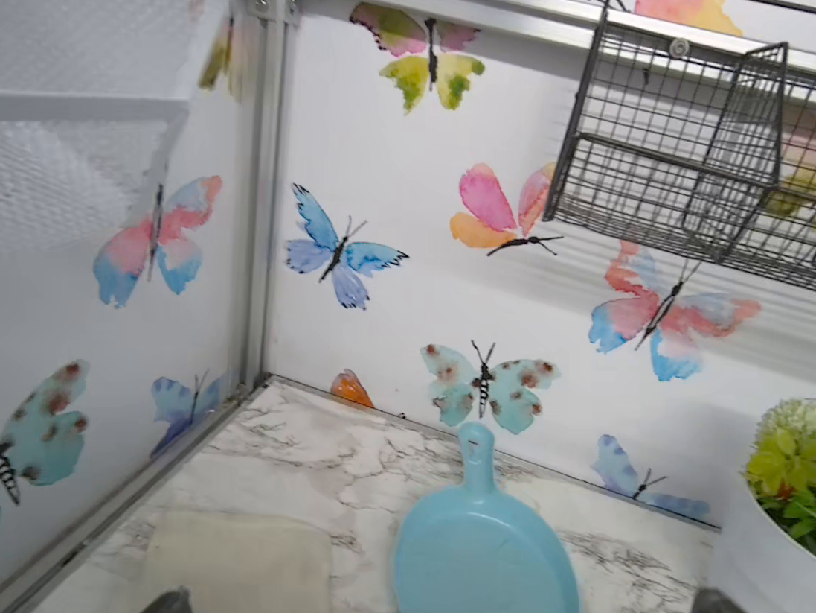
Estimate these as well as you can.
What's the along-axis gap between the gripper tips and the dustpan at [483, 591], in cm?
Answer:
19.3 cm in the pointing direction.
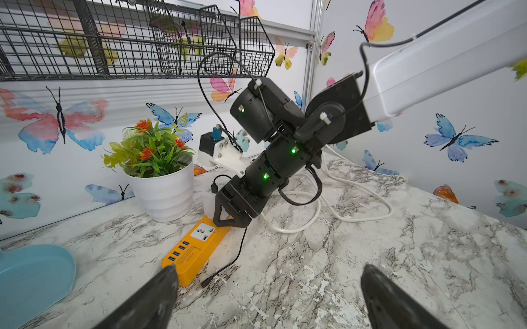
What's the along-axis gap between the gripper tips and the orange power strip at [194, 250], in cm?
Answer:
15.2 cm in the pointing direction.
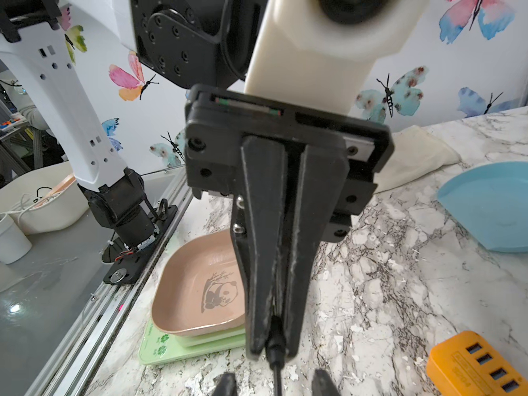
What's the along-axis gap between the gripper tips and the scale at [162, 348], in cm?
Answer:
17.2 cm in the pointing direction.
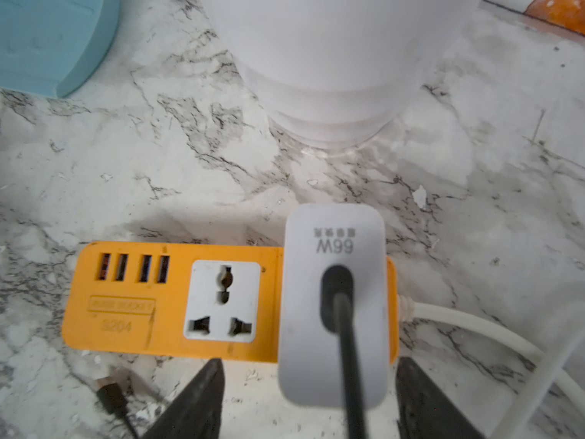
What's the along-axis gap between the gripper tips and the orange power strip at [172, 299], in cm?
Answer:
3.1 cm in the pointing direction.
